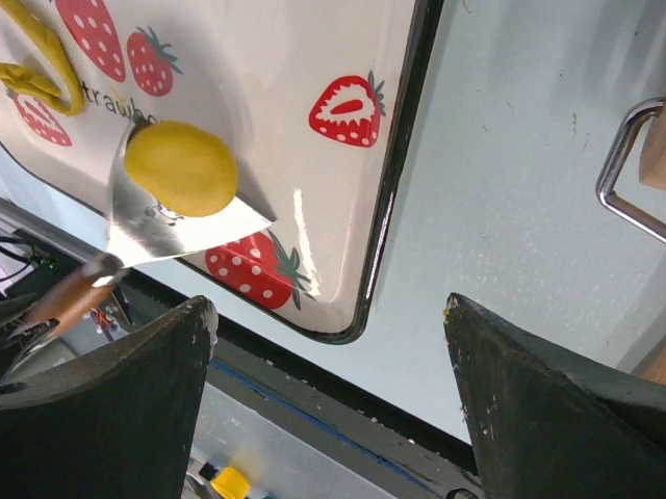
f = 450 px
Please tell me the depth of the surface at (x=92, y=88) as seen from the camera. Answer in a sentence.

The surface at (x=92, y=88) sits about 0.277 meters away.

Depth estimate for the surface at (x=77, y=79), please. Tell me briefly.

0.279 meters.

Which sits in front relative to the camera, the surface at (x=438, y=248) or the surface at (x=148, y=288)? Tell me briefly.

The surface at (x=438, y=248).

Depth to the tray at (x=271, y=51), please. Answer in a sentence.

It's 0.188 meters away.

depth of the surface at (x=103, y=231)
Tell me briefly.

Depth: 0.420 meters.

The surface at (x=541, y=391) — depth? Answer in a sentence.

Its depth is about 0.082 meters.

